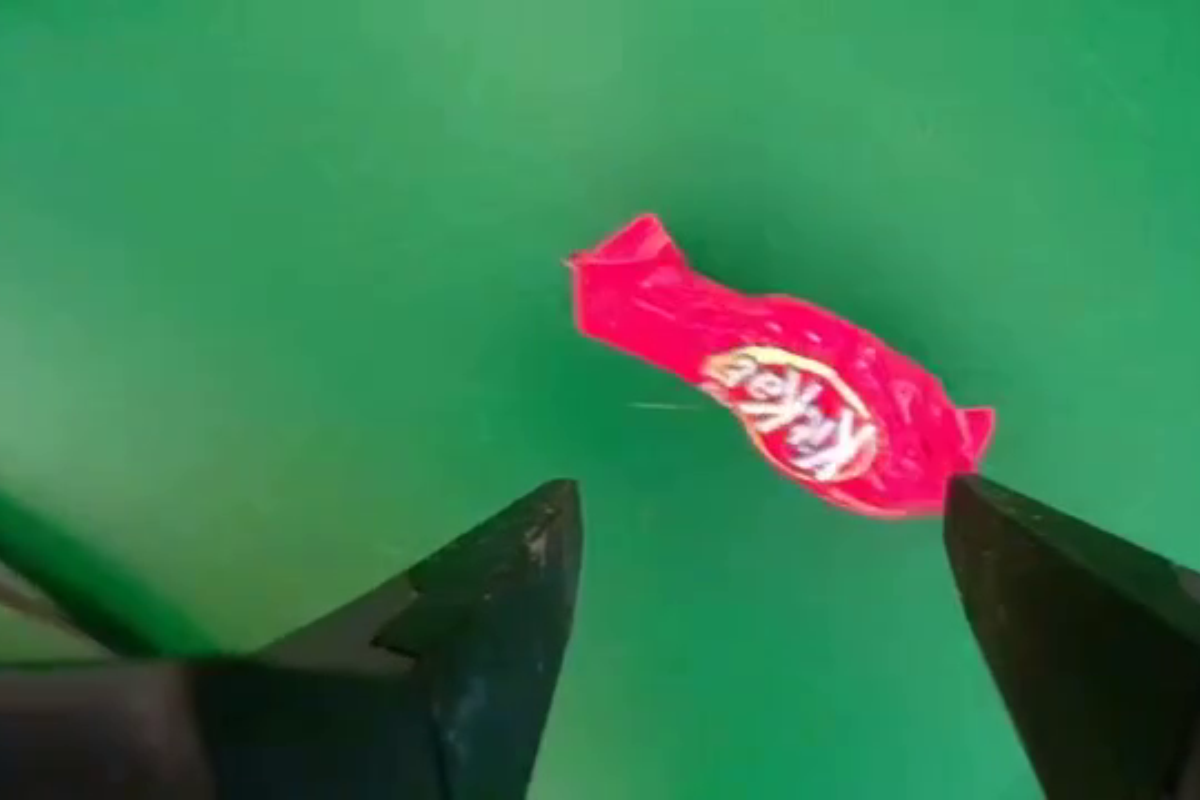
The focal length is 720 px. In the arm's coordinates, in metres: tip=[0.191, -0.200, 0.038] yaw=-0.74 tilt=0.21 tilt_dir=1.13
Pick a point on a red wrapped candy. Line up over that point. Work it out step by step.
Red wrapped candy: pixel (772, 401)
Spot straight below the gripper: (755, 448)
Gap right in the picture ≈ 0.003 m
Gap up in the picture ≈ 0.013 m
Picture right, in the arm's axes = (cos(yaw), sin(yaw)) = (cos(-0.74), sin(-0.74)) = (0.738, -0.674)
Picture up, in the arm's axes = (-sin(yaw), cos(yaw)) = (0.674, 0.738)
Move = gap right × picture right + gap up × picture up = 0.003 × (0.738, -0.674) + 0.013 × (0.674, 0.738) = (0.011, 0.008) m
Goal = tip + move = (0.191, -0.200) + (0.011, 0.008) = (0.202, -0.192) m
Length of the move = √(0.011² + 0.008²) = 0.014 m
Already lined up (within 0.02 m)? 0.014 < 0.02, so yes
